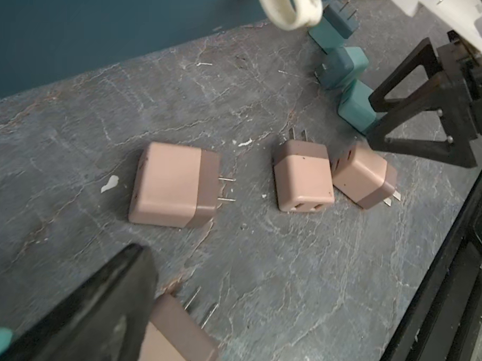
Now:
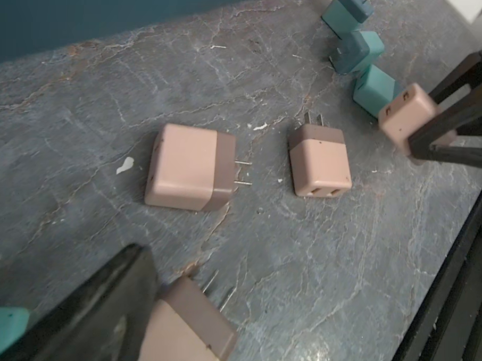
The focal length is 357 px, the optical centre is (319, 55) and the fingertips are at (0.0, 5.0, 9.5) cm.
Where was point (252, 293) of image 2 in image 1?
[235, 309]
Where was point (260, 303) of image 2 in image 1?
[243, 319]
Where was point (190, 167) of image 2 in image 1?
[174, 184]
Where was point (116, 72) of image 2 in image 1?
[103, 91]
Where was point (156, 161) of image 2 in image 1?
[140, 179]
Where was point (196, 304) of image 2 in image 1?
[178, 321]
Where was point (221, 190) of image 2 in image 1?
[204, 207]
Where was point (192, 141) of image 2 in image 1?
[176, 159]
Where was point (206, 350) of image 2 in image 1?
out of view
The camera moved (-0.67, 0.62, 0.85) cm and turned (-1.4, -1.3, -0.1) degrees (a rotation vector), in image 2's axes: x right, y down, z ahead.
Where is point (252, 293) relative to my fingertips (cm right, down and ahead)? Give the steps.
Match in image 1: (235, 309)
Lens distortion: small
Without the rotation = (235, 309) rotated by (1.4, 1.3, 0.1) degrees = (244, 295)
Parallax in x = 244 − 252 = -8 px, too small to triangulate
Depth ≈ 21.3 cm
Right of the camera ≈ -4.0 cm
Down from the camera ≈ 13.3 cm
Offset = (right, down, depth) − fingertips = (-4.0, 13.3, 21.3) − (0.0, 5.0, 9.5) = (-4.0, 8.3, 11.8) cm
Is that point where the fingertips would close? no
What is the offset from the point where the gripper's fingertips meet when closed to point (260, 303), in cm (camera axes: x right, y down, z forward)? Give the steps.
Match in image 1: (243, 319)
Lens distortion: small
Without the rotation = (243, 319) rotated by (1.4, 1.3, 0.1) degrees = (252, 304)
Parallax in x = 252 − 260 = -8 px, too small to triangulate
Depth ≈ 21.2 cm
Right of the camera ≈ -3.4 cm
Down from the camera ≈ 13.8 cm
Offset = (right, down, depth) − fingertips = (-3.4, 13.8, 21.2) − (0.0, 5.0, 9.5) = (-3.4, 8.8, 11.7) cm
Is that point where the fingertips would close? no
